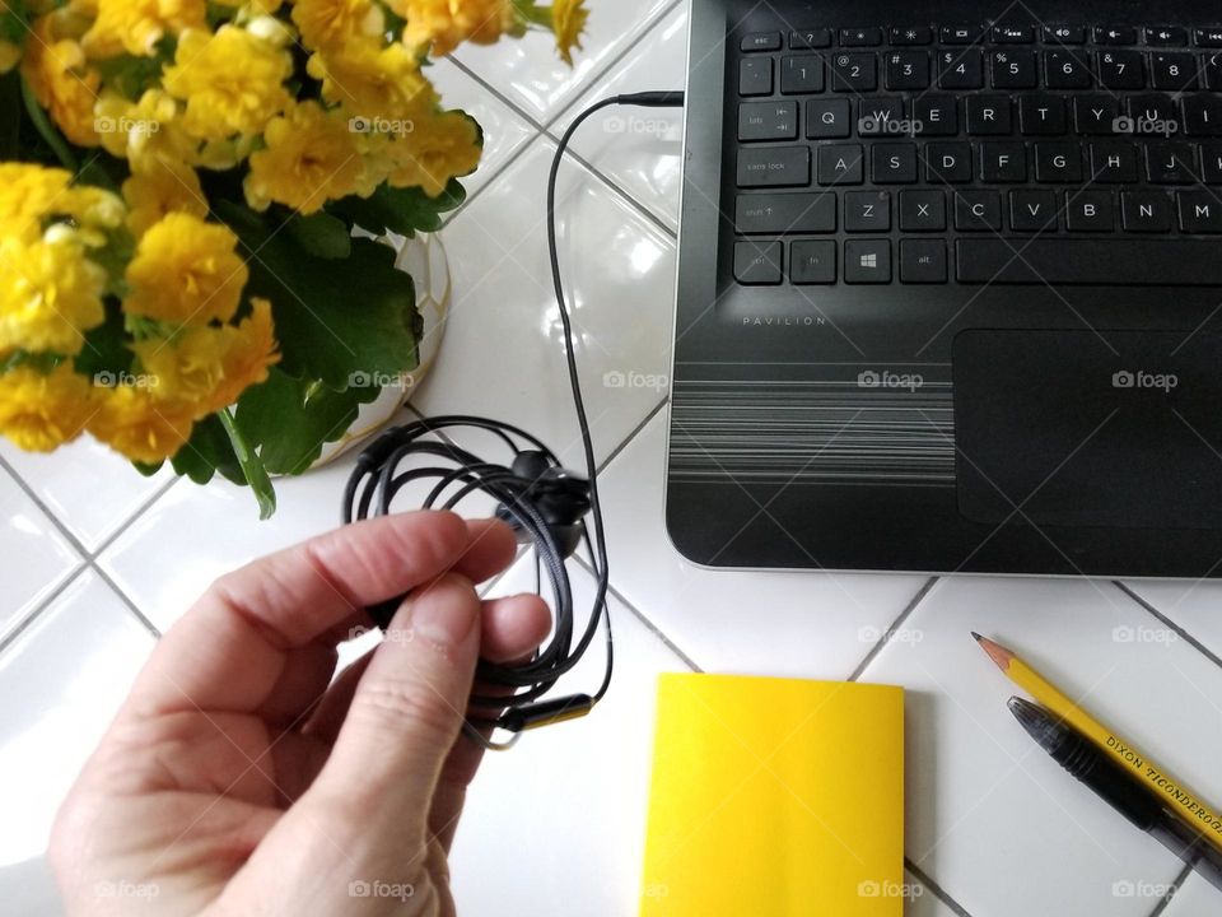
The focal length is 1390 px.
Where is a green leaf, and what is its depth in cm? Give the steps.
Position in the image: (331, 303)
Opposite edges: (214, 209), (415, 367)
Size in the image = sqrt((415 - 214)**2 + (367 - 209)**2) = 256 px
Physical size ~ 6.9 cm
Depth = focal length * physical size / size in the image = 1390 * 6.9 / 256 = 37.5 cm
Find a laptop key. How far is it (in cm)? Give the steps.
Position in the image: (784, 213)
Opposite edges: (735, 214), (835, 212)
Size in the image = sqrt((835 - 735)**2 + (214 - 212)**2) = 100 px
Physical size ~ 3.4 cm
Depth = focal length * physical size / size in the image = 1390 * 3.4 / 100 = 47.3 cm
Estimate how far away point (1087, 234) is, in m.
0.465
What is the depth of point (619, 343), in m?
0.511
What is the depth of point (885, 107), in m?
0.476
